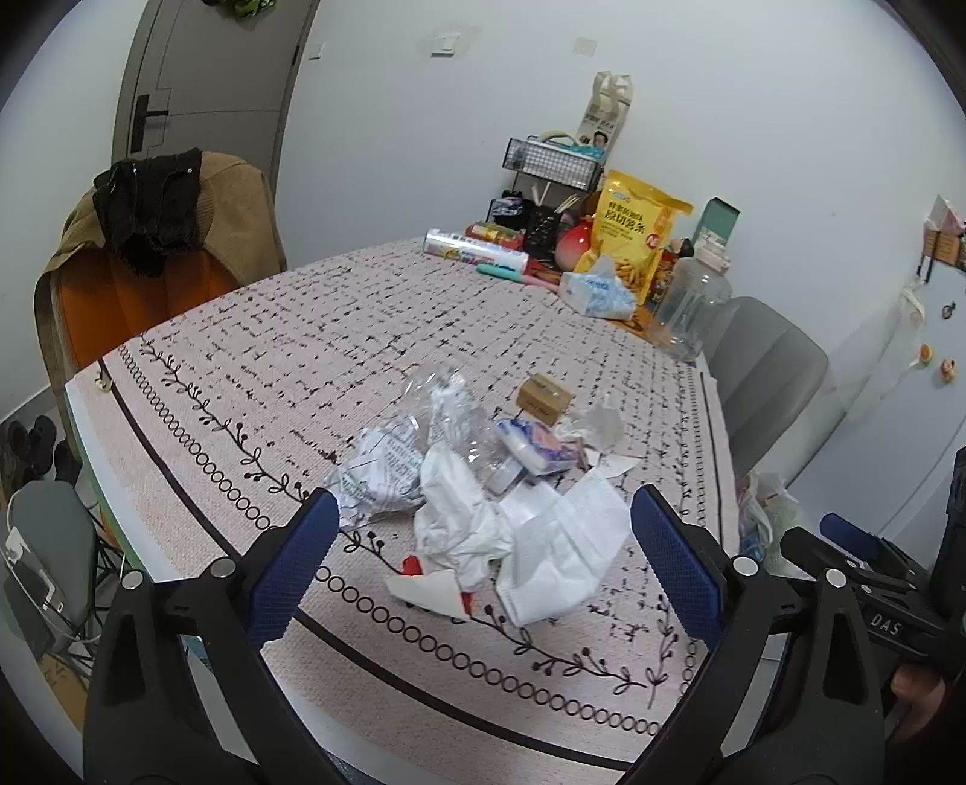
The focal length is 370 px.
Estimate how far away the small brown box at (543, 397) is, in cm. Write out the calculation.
True size: about 5.1 cm
Opposite edges: (521, 383), (565, 412)
Size in the image = sqrt((565 - 521)^2 + (412 - 383)^2) = 53 px
Depth = focal length * true size / size in the image = 370 * 5.1 / 53 = 35.6 cm
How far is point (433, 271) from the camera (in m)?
0.62
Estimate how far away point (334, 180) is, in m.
1.30
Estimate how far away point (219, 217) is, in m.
0.52
